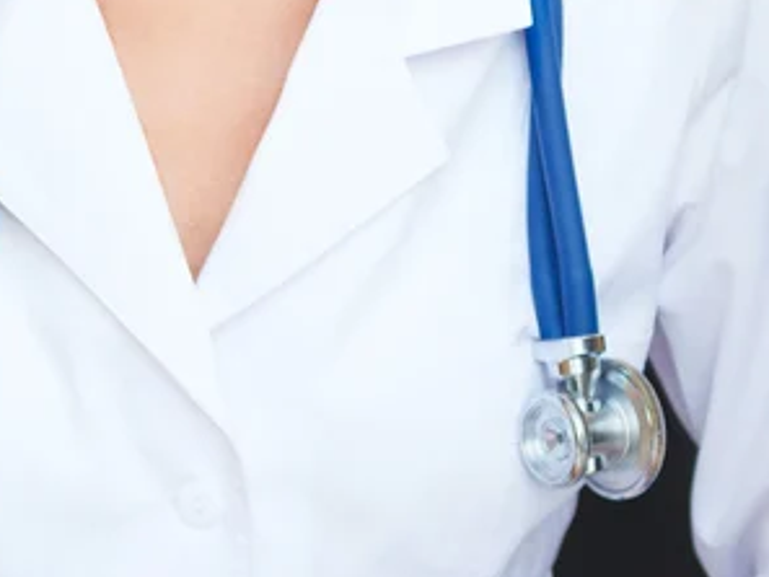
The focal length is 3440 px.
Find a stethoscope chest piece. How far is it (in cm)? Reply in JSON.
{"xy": [594, 423], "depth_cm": 125.3}
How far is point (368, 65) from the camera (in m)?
1.283
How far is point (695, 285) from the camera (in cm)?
135.2
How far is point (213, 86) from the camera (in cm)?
131.1
